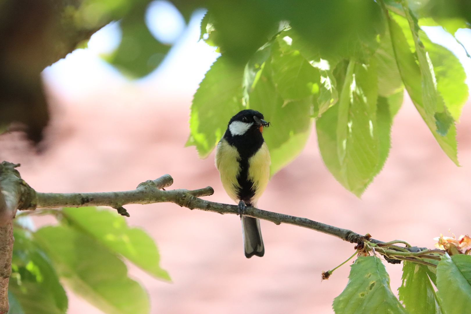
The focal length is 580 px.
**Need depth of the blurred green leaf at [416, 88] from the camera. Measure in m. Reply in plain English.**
The blurred green leaf at [416, 88] sits 0.372m from the camera.

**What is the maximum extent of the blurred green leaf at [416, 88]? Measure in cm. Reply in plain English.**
From one end to the other, the blurred green leaf at [416, 88] is roughly 10.3cm.

